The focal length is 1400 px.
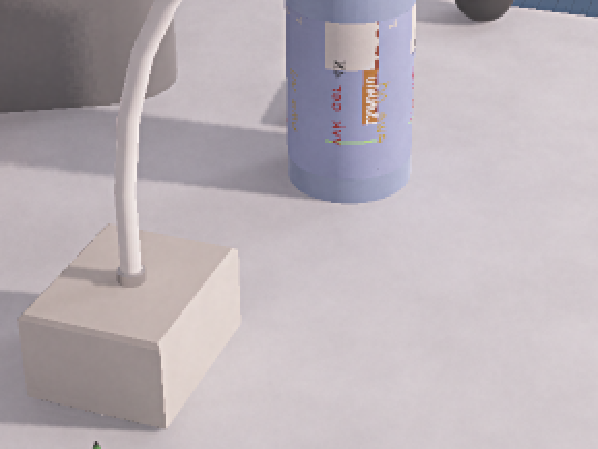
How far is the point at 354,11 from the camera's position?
0.691 metres

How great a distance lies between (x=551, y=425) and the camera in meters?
0.594

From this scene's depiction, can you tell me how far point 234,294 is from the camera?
641 millimetres

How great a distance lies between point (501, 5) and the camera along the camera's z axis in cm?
93.2

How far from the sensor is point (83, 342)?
0.585 m

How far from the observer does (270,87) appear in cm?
86.9

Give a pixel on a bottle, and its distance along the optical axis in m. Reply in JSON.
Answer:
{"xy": [350, 48], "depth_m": 0.702}

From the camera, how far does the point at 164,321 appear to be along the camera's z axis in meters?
0.586
